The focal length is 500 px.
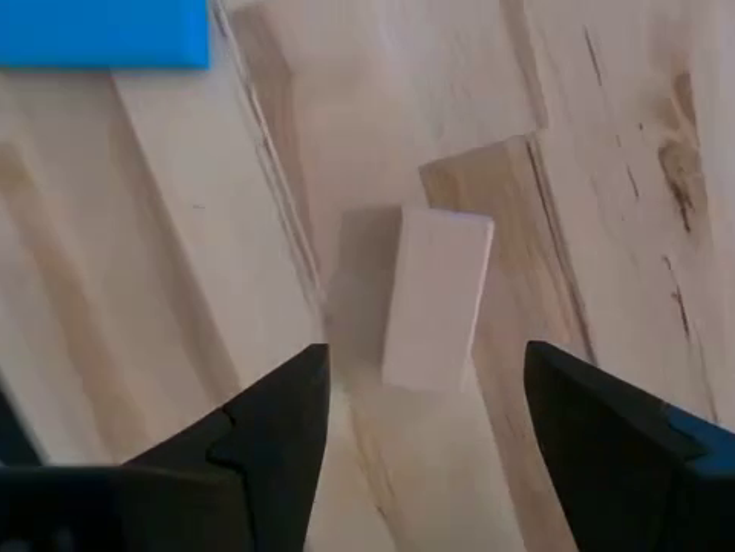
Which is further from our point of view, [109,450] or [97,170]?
[109,450]

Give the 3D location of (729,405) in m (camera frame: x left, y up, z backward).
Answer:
(-0.131, -0.047, -0.173)

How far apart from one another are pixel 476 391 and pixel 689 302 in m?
0.079

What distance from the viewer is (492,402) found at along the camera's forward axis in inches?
7.15

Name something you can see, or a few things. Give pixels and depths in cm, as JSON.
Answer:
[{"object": "tan bar", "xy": [432, 298], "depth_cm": 17.4}]

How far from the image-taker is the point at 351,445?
192 mm

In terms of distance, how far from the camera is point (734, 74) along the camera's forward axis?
14.6 cm

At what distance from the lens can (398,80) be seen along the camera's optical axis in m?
0.157

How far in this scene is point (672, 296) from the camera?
0.543ft

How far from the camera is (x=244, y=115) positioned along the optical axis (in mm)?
164

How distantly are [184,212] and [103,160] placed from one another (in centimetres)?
3.2

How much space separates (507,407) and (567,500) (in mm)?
98

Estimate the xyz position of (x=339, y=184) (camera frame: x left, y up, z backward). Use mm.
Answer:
(9, 30, -167)

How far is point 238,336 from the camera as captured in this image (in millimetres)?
185

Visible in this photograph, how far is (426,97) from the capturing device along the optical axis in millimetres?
157

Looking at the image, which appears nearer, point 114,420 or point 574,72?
point 574,72

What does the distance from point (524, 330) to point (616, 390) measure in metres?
0.097

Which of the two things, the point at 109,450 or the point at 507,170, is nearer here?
the point at 507,170
